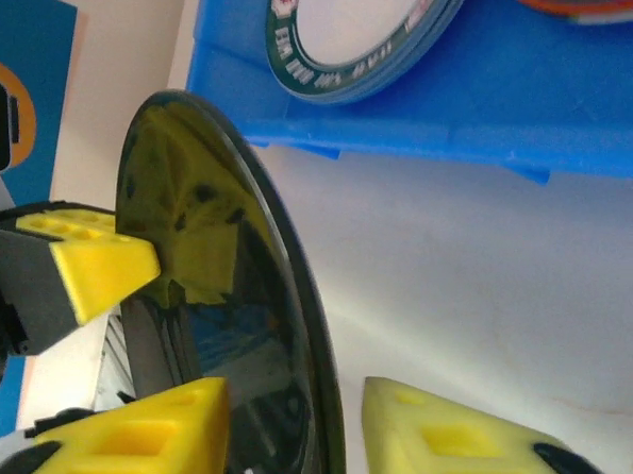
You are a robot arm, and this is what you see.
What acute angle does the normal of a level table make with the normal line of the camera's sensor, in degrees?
49

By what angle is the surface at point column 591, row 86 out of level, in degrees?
1

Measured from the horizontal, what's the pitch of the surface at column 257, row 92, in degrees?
87

